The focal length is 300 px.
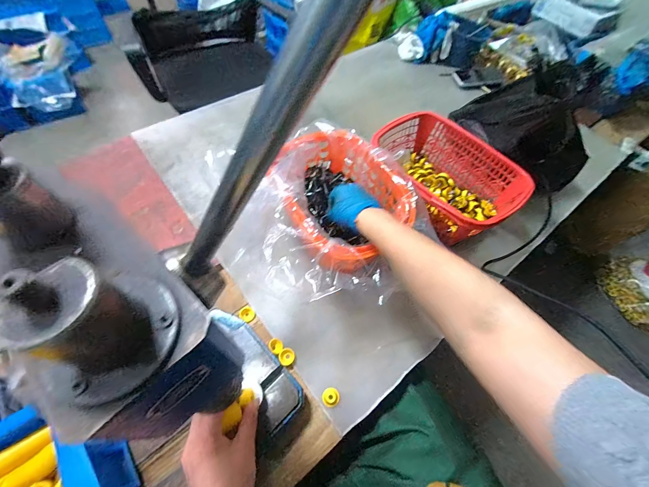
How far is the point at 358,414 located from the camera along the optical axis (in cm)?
43.3

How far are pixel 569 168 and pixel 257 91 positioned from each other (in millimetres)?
737

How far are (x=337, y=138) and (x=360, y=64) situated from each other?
1.505ft

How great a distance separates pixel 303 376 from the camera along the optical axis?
0.46 m

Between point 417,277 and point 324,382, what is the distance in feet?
0.75

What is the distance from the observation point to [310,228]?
429 mm

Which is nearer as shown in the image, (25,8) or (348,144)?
(348,144)

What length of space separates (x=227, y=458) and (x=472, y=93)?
100.2cm

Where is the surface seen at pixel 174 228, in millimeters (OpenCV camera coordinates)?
(-292, -29, 575)

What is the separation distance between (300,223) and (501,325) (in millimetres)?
277

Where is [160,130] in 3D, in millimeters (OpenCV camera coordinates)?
(-392, -270, 708)

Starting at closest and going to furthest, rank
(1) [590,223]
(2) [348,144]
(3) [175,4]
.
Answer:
(2) [348,144], (1) [590,223], (3) [175,4]

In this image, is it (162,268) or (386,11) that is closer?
(162,268)

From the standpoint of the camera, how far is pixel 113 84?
1757mm

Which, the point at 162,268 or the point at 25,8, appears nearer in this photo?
the point at 162,268

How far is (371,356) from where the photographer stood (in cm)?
47.3

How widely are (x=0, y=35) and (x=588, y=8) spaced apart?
7.723 feet

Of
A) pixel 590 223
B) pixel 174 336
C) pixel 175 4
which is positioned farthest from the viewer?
pixel 175 4

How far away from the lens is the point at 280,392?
40.7 centimetres

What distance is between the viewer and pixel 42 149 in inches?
60.10

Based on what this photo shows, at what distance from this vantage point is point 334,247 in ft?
1.39

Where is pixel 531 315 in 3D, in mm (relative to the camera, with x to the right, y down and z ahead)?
(190, 66, 271)

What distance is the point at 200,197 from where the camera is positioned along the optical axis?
0.62m
